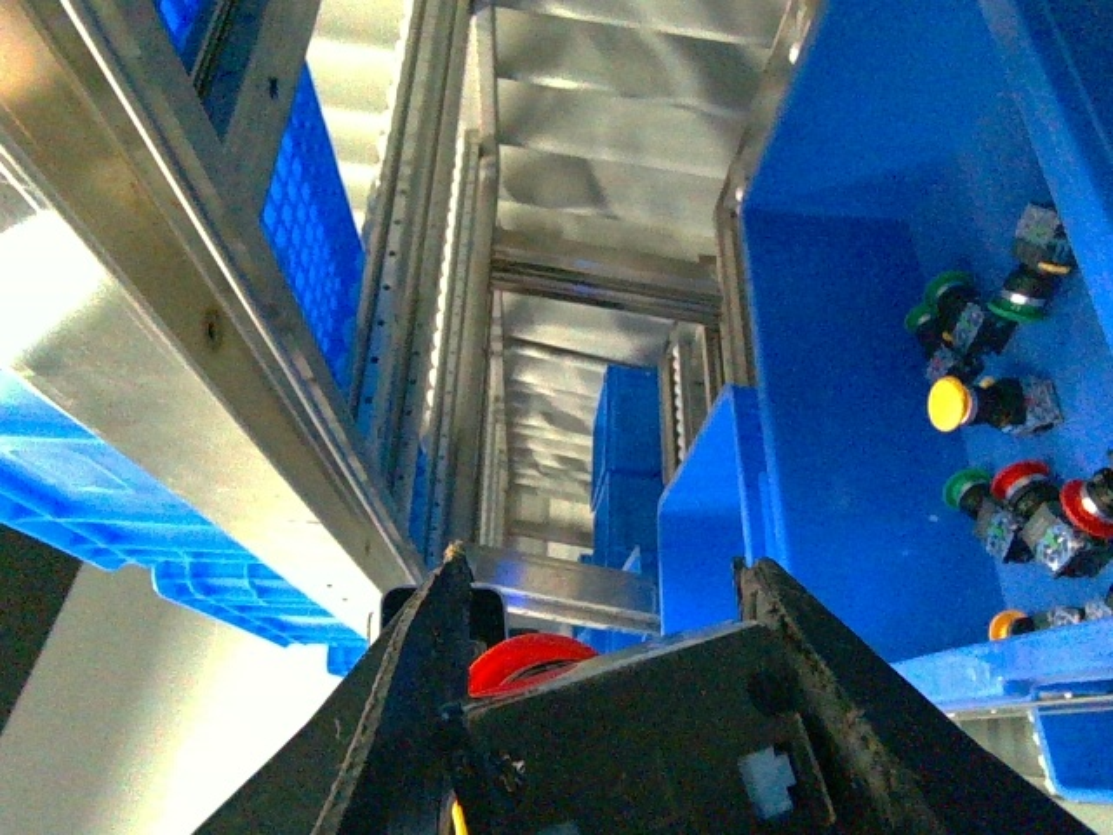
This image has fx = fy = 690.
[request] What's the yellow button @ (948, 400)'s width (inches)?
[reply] Best guess: 1.1in.
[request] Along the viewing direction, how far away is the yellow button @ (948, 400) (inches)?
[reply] Somewhere near 18.4in.
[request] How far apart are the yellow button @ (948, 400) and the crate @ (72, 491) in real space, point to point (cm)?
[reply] Looks like 55.7cm.
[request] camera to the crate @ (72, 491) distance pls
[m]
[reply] It's 0.401m away.
